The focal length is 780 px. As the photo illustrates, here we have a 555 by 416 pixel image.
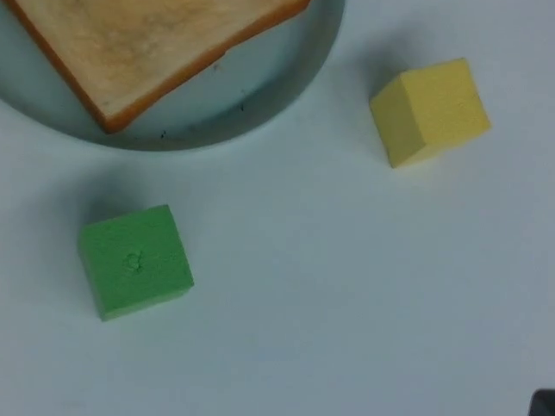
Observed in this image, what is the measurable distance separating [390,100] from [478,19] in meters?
0.086

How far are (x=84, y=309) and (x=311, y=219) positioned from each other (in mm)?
108

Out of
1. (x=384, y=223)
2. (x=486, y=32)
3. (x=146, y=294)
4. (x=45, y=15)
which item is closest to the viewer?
(x=146, y=294)

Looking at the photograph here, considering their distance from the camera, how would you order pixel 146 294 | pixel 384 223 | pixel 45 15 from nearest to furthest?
pixel 146 294
pixel 45 15
pixel 384 223

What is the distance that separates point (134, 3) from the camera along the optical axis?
1.096 ft

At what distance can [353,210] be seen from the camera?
14.18 inches

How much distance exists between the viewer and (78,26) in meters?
0.325

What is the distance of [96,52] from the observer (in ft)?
1.063

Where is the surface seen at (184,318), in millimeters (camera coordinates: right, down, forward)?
(-39, 47, 327)

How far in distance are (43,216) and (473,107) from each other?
19.2 cm

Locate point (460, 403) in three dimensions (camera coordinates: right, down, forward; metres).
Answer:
(0.083, 0.089, 0.351)

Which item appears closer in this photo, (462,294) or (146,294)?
(146,294)

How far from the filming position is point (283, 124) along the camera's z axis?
361 millimetres

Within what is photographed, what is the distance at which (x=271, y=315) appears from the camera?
0.337 metres

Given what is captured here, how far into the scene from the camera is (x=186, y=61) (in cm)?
33.5

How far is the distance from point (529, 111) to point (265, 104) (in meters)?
0.142

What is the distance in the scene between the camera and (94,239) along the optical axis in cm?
29.0

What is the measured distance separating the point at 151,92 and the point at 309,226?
0.299ft

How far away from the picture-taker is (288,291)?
1.121ft

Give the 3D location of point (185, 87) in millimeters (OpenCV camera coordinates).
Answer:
(-41, -53, 349)

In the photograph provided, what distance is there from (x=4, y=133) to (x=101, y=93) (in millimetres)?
44

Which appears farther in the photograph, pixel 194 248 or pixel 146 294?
pixel 194 248

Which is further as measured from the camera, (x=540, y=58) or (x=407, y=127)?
(x=540, y=58)
